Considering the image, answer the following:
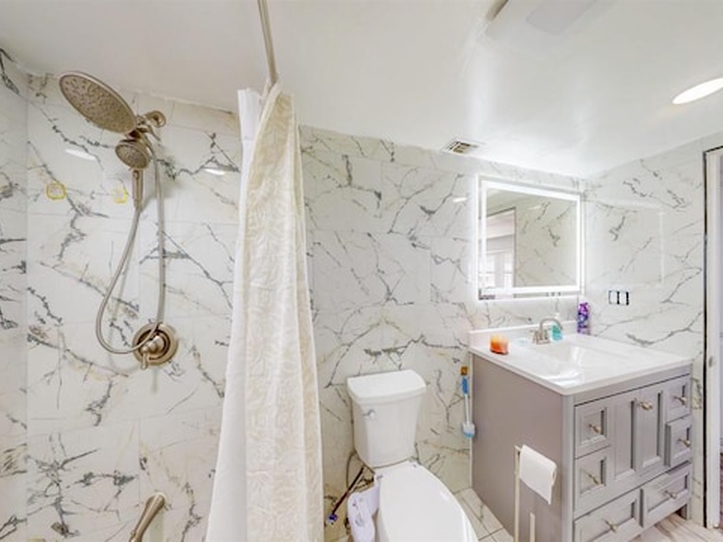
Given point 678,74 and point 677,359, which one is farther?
point 677,359

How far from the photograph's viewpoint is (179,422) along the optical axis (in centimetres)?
115

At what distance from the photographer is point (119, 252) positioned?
3.53 feet

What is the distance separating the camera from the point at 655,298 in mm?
1721

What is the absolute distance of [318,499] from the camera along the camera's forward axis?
3.07 feet

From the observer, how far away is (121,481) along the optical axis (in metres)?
1.08

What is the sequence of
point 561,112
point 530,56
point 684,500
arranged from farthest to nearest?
point 684,500 → point 561,112 → point 530,56

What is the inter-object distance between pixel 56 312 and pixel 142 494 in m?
0.80

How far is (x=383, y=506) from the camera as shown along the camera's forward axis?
1119 millimetres

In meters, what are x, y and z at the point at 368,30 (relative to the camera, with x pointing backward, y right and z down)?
(-0.85, 0.02, -0.74)

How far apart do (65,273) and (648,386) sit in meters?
2.64

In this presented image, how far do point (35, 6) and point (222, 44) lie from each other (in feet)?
1.61

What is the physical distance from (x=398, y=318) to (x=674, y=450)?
1.55m

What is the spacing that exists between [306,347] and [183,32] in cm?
107

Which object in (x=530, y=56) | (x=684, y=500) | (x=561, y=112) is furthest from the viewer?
(x=684, y=500)

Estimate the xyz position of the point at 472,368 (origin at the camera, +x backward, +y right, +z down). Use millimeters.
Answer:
(-1719, 678, 598)

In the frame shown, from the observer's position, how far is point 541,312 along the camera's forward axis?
1971 mm

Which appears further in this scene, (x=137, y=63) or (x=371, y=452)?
(x=371, y=452)

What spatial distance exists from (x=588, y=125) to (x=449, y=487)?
213 centimetres

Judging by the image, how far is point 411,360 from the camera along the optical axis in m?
1.59

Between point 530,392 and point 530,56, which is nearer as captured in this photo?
point 530,56

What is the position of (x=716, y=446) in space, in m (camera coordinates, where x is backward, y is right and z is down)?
(-1.51, 1.88, 0.93)

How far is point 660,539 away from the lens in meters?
1.45
